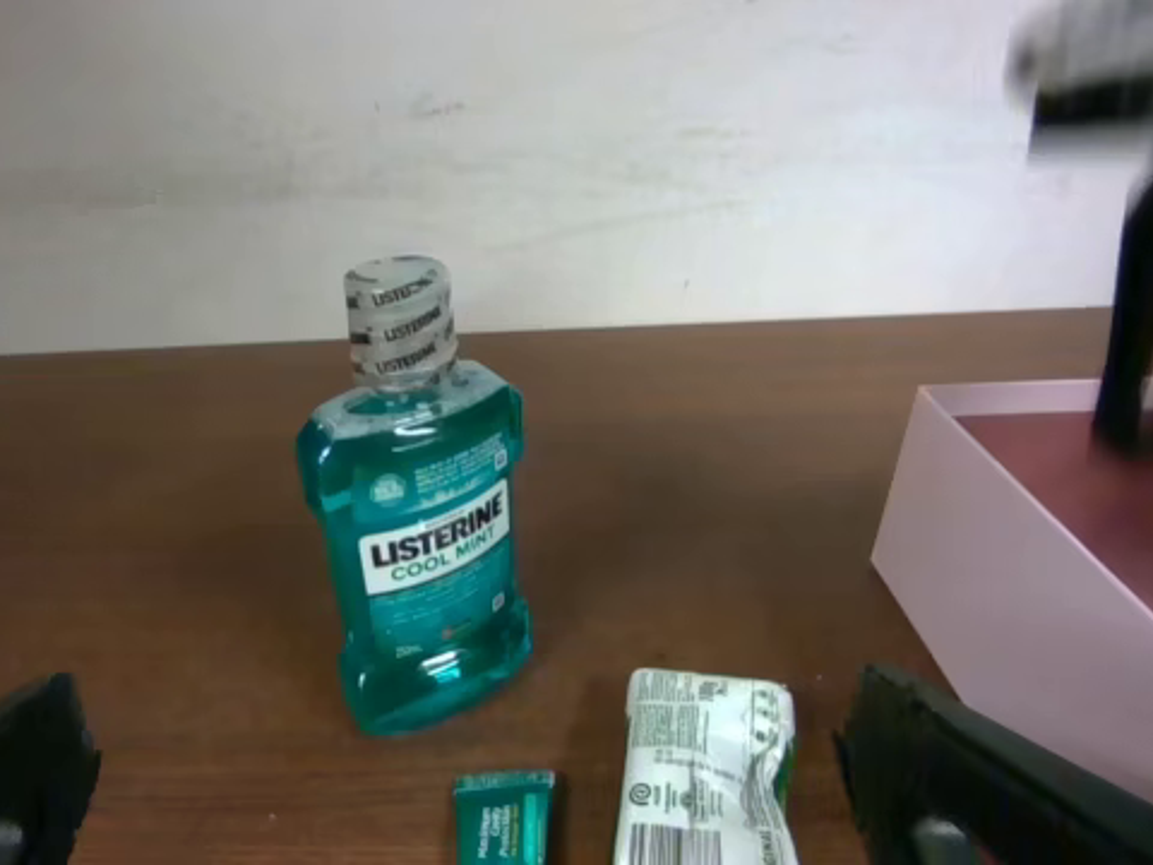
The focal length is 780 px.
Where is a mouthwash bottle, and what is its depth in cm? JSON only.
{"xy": [409, 448], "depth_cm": 23.7}
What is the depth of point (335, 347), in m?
0.617
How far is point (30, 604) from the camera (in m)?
0.372
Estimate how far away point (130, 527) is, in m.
0.423
